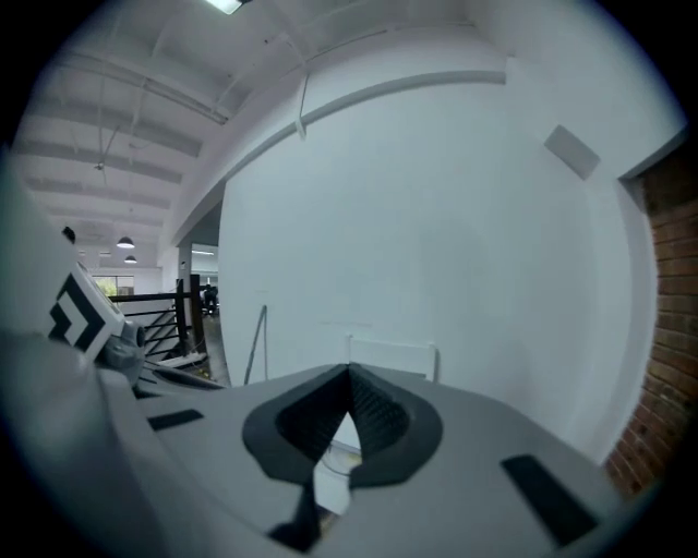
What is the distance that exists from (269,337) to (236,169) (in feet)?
4.848

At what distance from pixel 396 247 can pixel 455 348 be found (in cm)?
42.7

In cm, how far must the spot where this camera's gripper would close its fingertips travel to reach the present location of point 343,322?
60.9

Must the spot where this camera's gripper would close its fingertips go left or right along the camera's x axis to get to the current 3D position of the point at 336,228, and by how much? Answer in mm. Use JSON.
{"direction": "left", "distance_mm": 53}

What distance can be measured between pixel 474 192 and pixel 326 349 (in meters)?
0.895

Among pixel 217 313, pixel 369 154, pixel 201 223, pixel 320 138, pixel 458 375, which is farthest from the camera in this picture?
pixel 217 313

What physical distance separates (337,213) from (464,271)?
22.44 inches

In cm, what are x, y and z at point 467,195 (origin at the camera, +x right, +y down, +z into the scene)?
(42.7, -30.5, 48.8)

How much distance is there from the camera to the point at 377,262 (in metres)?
0.638

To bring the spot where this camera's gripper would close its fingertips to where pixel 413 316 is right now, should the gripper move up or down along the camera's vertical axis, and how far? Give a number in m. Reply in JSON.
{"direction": "down", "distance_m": 0.084}

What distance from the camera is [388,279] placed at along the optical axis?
0.618 meters

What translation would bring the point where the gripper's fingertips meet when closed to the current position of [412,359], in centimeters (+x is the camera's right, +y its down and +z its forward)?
(23.2, 23.2, 43.0)

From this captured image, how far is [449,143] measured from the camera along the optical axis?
0.498m

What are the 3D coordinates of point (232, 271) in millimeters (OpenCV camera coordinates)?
(-911, -59, 1130)

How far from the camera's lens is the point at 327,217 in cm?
74.1

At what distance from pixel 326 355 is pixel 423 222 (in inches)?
27.83

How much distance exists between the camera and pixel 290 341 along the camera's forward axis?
2.753ft

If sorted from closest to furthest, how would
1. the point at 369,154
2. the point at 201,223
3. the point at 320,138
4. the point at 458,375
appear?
the point at 458,375 → the point at 369,154 → the point at 320,138 → the point at 201,223

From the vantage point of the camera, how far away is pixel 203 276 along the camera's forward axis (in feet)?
18.934

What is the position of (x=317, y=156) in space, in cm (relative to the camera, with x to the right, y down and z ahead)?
(-17.6, -67.9, 77.8)

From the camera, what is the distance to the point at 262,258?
0.955 metres

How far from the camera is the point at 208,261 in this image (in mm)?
5809

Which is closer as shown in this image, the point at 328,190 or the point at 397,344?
the point at 397,344

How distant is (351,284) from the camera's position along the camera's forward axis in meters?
0.687

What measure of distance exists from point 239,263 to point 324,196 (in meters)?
0.817

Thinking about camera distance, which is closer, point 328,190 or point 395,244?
point 395,244

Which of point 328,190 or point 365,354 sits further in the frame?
point 328,190
